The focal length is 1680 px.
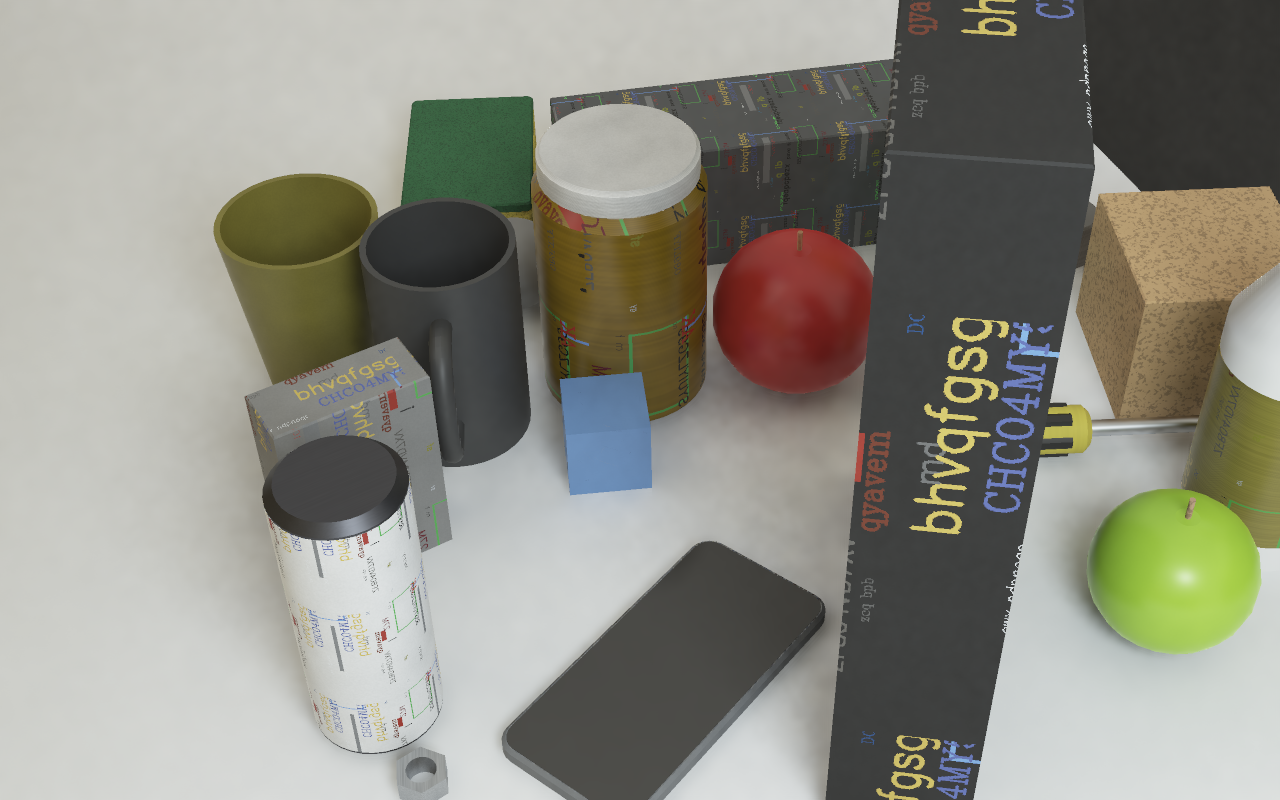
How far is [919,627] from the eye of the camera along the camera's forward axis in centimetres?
57.1

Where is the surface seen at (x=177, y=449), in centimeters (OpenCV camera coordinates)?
(-22.5, 2.4, 81.6)

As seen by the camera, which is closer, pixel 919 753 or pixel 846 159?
pixel 919 753

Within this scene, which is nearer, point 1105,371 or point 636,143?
point 636,143

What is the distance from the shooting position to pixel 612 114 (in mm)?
774

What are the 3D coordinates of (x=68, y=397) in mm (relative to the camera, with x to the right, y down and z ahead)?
(-288, -1, 846)

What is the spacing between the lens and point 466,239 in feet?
2.606

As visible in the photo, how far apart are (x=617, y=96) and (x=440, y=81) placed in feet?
0.650

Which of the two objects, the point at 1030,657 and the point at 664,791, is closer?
the point at 664,791

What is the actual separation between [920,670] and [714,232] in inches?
14.51

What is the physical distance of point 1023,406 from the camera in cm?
49.9

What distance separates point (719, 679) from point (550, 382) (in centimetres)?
19.8

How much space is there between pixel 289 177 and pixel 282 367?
9.2 centimetres

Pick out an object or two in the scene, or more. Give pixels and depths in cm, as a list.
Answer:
- jar [623, 251]: 74.4 cm
- mug [454, 317]: 74.2 cm

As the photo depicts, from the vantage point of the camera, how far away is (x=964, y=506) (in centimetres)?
53.0

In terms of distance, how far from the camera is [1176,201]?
82.0 cm

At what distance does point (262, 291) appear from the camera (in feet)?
2.544

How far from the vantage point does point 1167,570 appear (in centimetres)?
67.0
